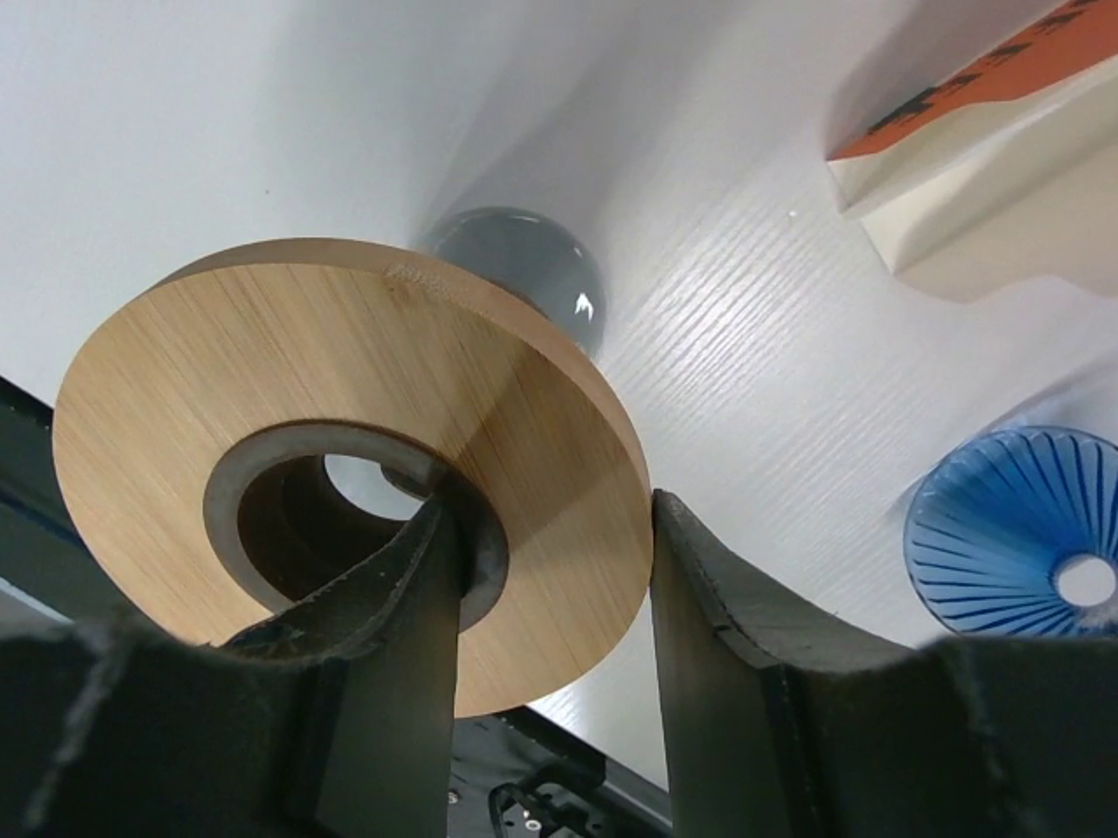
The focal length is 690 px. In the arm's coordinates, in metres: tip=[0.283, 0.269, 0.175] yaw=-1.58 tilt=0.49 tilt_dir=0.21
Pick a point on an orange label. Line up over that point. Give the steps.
Orange label: at (1073, 35)
Where the gripper would land: (561, 500)
Gap right in the image ≈ 0.131 m
Gap up in the image ≈ 0.097 m
Image right, in the arm's axes = (cos(yaw), sin(yaw)) = (cos(-1.58), sin(-1.58)) = (-0.009, -1.000)
Image up, in the arm's axes = (-sin(yaw), cos(yaw)) = (1.000, -0.009)
Move = gap right × image right + gap up × image up = 0.131 × (-0.009, -1.000) + 0.097 × (1.000, -0.009) = (0.096, -0.132) m
Target = tip + move = (0.283, 0.269) + (0.096, -0.132) = (0.379, 0.137) m
Distance to move = √(0.096² + (-0.132)²) = 0.163 m
Lined up before the move (within 0.02 m)? 0.163 ≥ 0.02, so no
